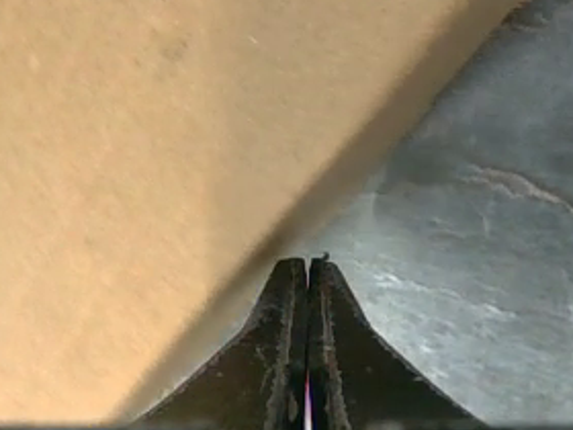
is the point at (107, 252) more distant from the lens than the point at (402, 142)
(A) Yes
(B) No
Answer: B
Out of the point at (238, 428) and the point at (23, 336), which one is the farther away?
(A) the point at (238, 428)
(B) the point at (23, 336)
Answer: B
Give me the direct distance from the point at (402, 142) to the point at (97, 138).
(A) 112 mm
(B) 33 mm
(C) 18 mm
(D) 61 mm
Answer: D
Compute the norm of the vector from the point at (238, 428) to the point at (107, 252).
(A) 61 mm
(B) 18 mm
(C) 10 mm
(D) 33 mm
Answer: A
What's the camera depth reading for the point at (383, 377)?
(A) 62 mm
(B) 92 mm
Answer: B
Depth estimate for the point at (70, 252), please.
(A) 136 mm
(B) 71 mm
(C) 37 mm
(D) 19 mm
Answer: A
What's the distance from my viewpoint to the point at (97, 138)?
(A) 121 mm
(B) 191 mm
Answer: A
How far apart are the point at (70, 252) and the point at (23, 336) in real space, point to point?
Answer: 26 mm.
